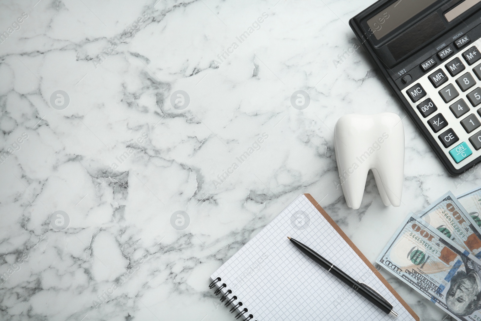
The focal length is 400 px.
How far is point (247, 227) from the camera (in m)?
0.46
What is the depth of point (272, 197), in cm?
46.3
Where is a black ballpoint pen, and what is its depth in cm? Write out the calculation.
Pixel: (347, 279)
Opposite edges: (288, 237), (396, 314)
Apparent span = √((396 - 288)² + (314 - 237)²) = 133 px
Physical span ≈ 14.6 cm
Distance = focal length · physical span / apparent span = 400 · 14.6 / 133 = 43.9 cm
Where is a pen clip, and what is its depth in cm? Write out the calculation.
Pixel: (375, 293)
Opposite edges: (358, 280), (392, 306)
Apparent span = √((392 - 358)² + (306 - 280)²) = 43 px
Physical span ≈ 4.7 cm
Distance = focal length · physical span / apparent span = 400 · 4.7 / 43 = 43.7 cm
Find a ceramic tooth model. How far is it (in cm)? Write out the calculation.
Pixel: (370, 155)
Opposite edges: (367, 115), (384, 204)
Apparent span = √((384 - 367)² + (204 - 115)²) = 91 px
Physical span ≈ 9.3 cm
Distance = focal length · physical span / apparent span = 400 · 9.3 / 91 = 40.9 cm
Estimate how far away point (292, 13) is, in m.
0.47
